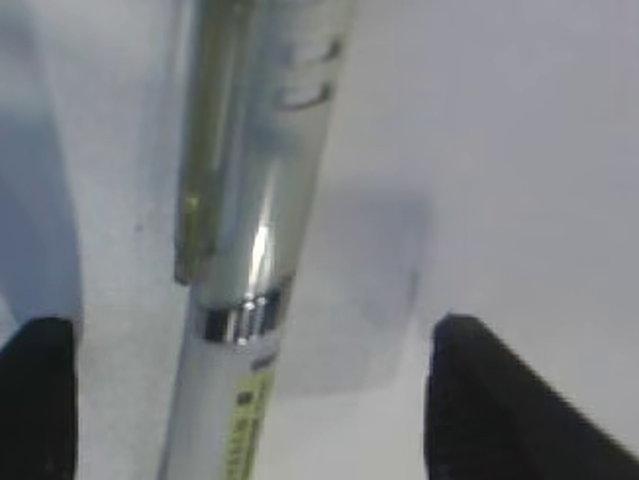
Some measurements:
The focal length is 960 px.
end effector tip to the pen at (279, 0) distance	2 inches
